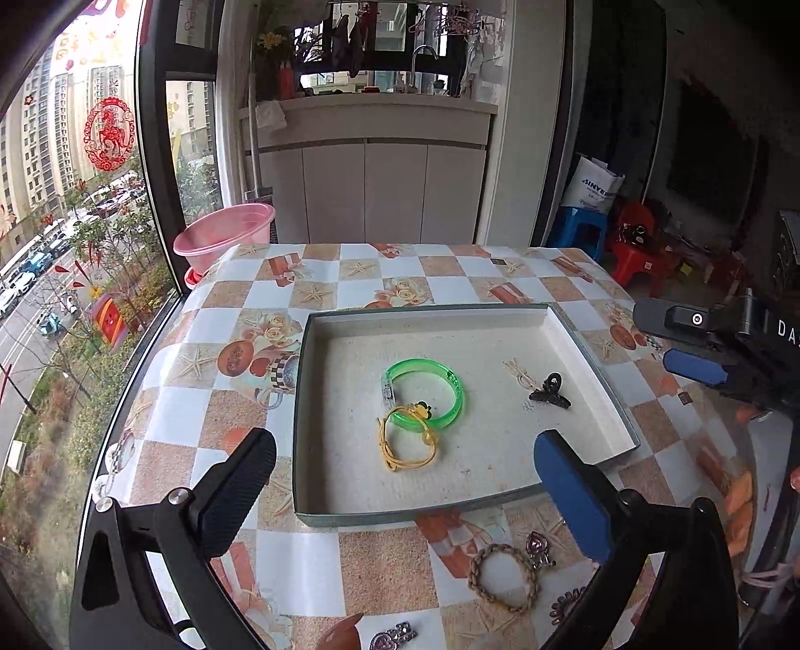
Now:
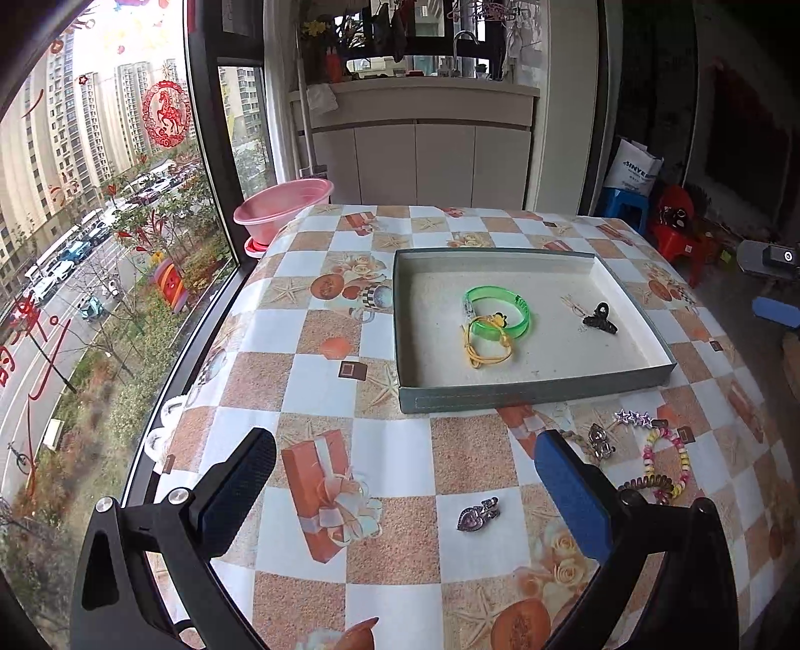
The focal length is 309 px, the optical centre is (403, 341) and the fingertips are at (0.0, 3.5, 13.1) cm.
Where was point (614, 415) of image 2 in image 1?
[560, 514]
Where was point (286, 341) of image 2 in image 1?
[188, 431]
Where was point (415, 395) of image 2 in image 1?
[314, 519]
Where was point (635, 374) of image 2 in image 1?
[587, 471]
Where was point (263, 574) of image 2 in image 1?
out of view
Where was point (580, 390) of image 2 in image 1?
[516, 496]
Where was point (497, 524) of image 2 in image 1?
[415, 645]
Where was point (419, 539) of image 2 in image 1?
out of view
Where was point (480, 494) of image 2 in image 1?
[395, 616]
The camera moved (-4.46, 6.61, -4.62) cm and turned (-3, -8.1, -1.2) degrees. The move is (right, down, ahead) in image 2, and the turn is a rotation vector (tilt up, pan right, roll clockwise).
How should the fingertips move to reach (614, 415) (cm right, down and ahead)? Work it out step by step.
In image 1: (560, 514)
Lens distortion: too large to triangulate
Estimated depth: about 23.5 cm
Right of the camera: about 19.9 cm
Down from the camera: about 6.9 cm
Offset = (right, down, depth) - fingertips = (19.9, 6.9, 23.5) - (0.0, 3.5, 13.1) = (19.9, 3.4, 10.4) cm
Between the fingers? no
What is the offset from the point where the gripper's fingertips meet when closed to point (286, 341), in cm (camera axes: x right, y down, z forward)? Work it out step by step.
In image 1: (188, 431)
Lens distortion: too large to triangulate
Estimated depth: about 30.2 cm
Right of the camera: about -12.1 cm
Down from the camera: about 0.0 cm
Offset = (right, down, depth) - fingertips = (-12.1, 0.0, 30.2) - (0.0, 3.5, 13.1) = (-12.1, -3.5, 17.1) cm
Between the fingers? no
